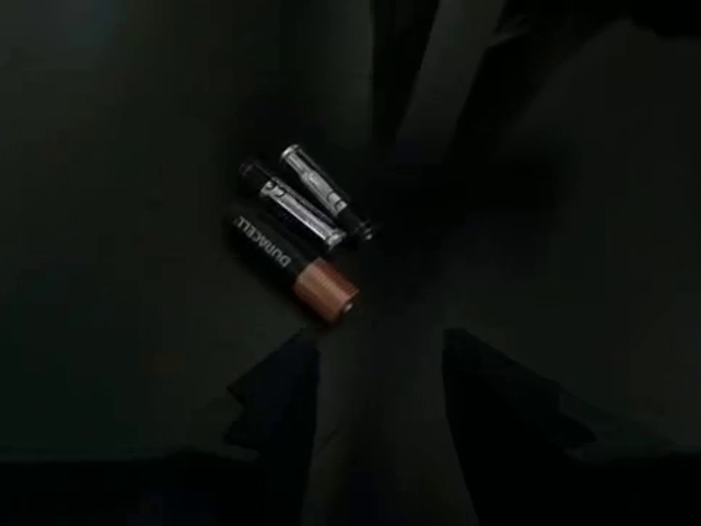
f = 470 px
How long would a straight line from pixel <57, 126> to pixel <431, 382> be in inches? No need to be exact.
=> roughly 6 inches
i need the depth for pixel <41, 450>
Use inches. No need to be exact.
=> roughly 5 inches
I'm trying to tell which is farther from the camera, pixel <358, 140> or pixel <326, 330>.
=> pixel <358, 140>
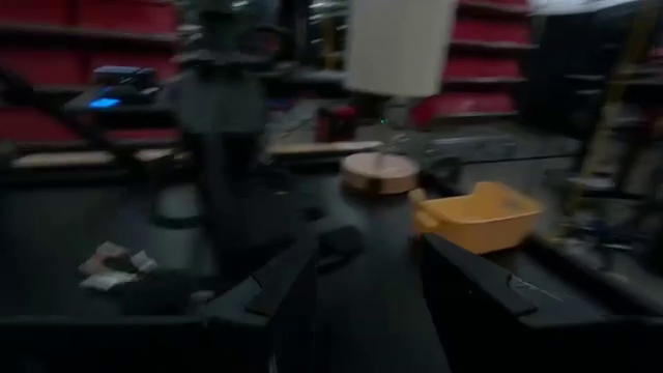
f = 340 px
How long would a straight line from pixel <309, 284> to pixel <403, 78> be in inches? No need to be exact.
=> roughly 19 inches
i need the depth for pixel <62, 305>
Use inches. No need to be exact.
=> roughly 12 inches
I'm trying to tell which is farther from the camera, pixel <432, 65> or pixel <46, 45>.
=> pixel <46, 45>
